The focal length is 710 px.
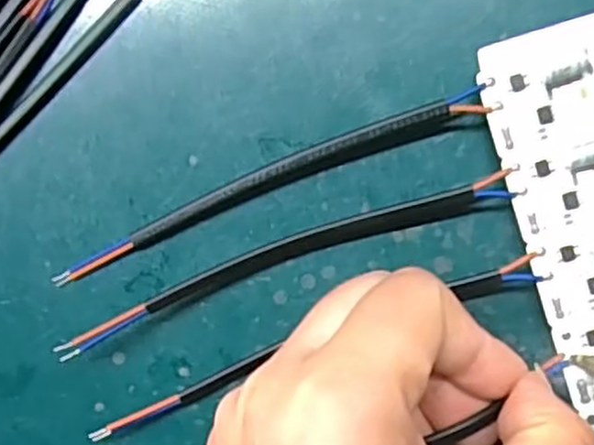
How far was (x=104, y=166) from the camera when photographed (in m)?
0.225

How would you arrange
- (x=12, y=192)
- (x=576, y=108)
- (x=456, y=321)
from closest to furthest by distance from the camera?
(x=456, y=321), (x=576, y=108), (x=12, y=192)

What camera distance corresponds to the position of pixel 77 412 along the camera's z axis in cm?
22.5

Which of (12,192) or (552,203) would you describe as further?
(12,192)

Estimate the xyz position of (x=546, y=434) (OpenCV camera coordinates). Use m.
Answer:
(0.061, 0.052, 0.172)

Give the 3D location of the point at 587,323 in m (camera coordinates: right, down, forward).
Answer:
(0.084, 0.029, 0.206)

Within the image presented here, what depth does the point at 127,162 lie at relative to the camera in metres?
0.224

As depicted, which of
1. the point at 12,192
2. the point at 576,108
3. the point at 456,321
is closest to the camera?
the point at 456,321

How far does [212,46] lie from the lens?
22.1cm

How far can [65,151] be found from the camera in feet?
0.737

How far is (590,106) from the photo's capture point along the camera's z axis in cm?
20.6

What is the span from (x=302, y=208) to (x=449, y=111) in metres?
0.053

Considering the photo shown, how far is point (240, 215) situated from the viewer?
0.728 feet

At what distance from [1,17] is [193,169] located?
76 mm

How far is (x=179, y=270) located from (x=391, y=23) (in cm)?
10.0

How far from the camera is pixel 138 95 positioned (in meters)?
0.223

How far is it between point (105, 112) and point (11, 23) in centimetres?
3.9

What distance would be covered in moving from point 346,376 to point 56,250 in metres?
0.115

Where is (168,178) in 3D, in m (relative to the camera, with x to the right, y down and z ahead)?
(-0.040, -0.014, 0.223)

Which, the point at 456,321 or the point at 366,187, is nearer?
the point at 456,321

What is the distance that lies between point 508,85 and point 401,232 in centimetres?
5.2

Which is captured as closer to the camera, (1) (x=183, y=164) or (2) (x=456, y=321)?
(2) (x=456, y=321)

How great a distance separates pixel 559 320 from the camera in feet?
0.680
